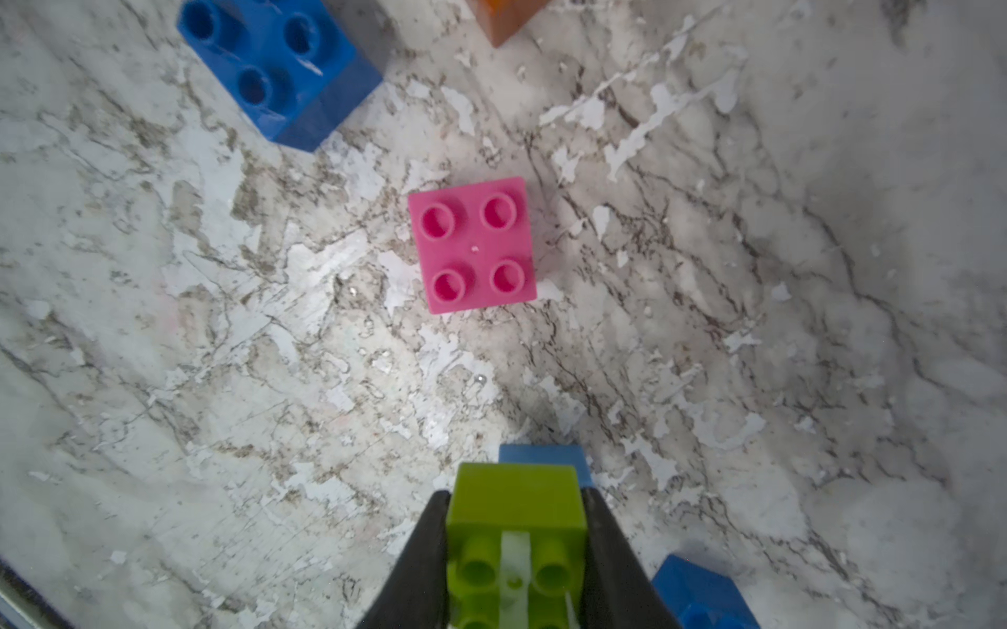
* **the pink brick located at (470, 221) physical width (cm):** 3.0
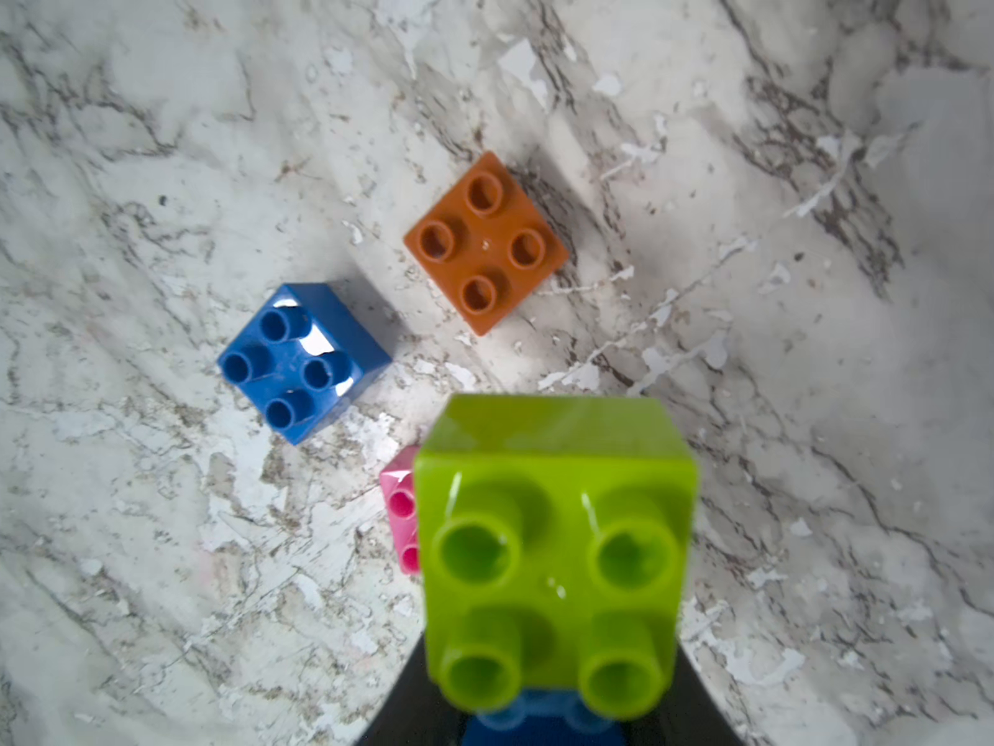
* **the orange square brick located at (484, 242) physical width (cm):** 3.1
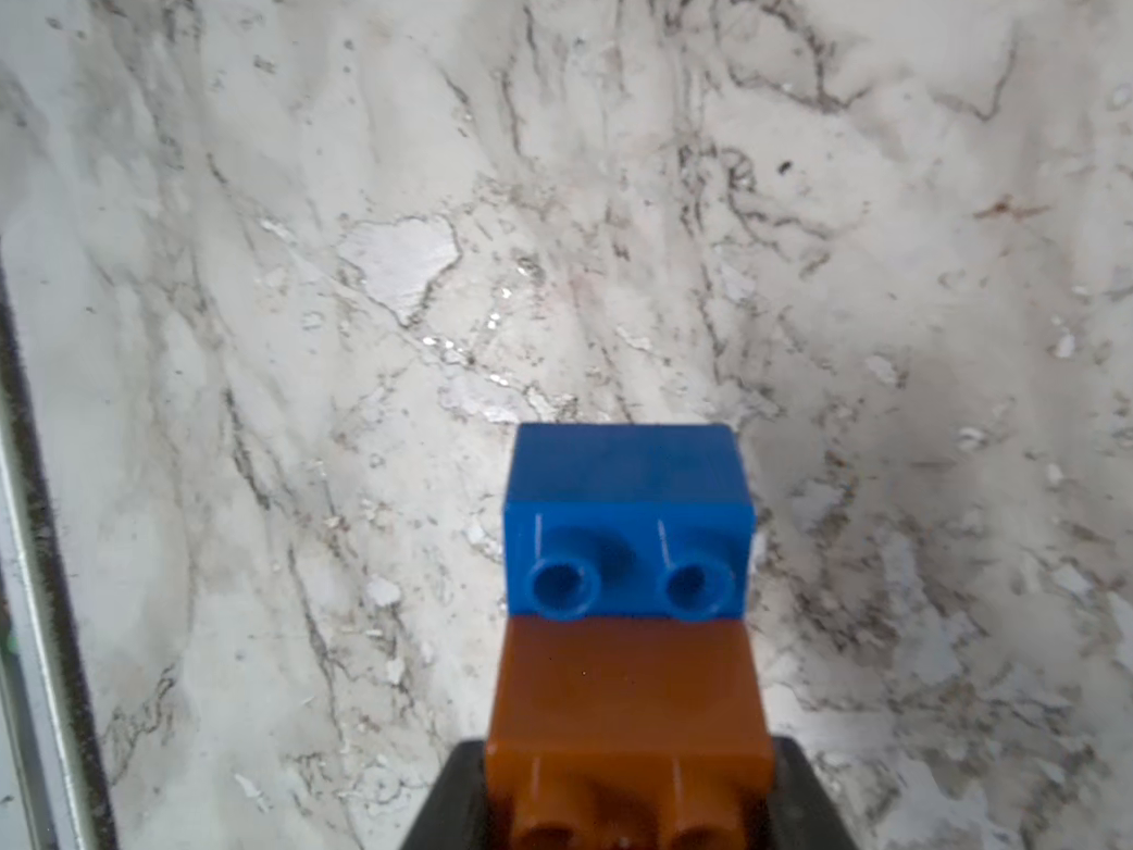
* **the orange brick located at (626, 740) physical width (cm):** 2.9
